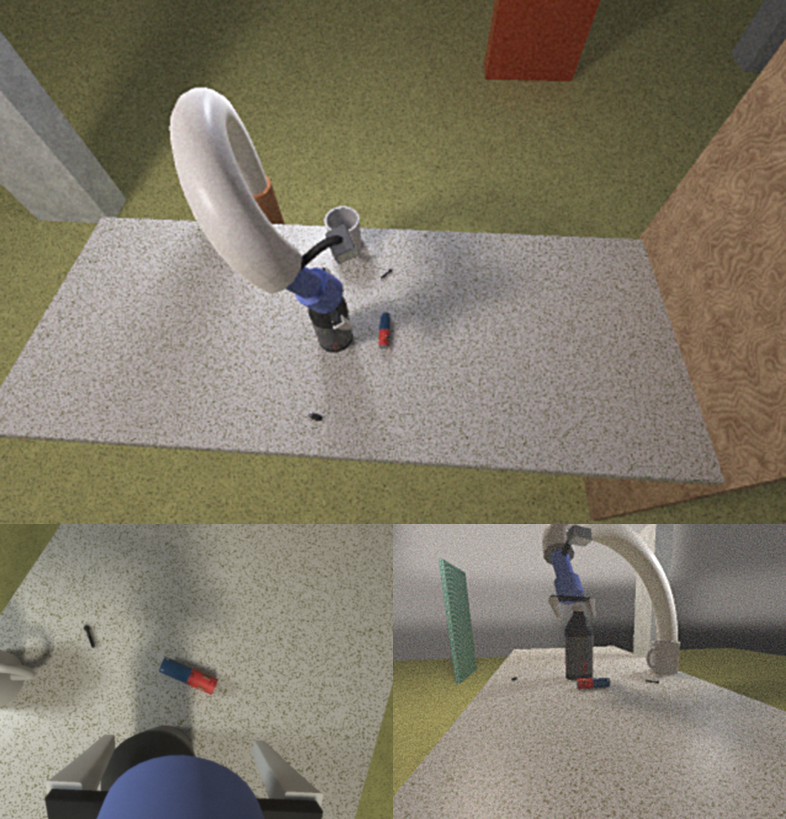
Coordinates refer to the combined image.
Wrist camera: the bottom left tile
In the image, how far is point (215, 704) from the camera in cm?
29.3

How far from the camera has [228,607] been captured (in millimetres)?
318

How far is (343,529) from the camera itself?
35.1 cm

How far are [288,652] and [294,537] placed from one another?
0.565 ft

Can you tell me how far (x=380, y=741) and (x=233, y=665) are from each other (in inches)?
35.23

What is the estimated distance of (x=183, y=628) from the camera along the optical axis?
0.309 m

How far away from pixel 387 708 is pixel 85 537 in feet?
3.623

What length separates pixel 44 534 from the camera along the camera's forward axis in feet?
3.252

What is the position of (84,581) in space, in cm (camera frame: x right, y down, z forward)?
(-15.6, -12.5, 31.4)

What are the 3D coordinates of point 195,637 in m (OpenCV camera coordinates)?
(-0.001, -0.044, 0.308)

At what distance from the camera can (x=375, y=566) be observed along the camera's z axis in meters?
0.342

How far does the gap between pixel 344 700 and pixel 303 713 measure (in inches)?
2.13

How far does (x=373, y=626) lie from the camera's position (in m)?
0.324

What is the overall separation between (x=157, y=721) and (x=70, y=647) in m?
0.149

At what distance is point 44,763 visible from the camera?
26.8 centimetres

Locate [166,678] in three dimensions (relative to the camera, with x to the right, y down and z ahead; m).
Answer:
(-0.038, 0.009, 0.296)

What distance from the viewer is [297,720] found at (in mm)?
296
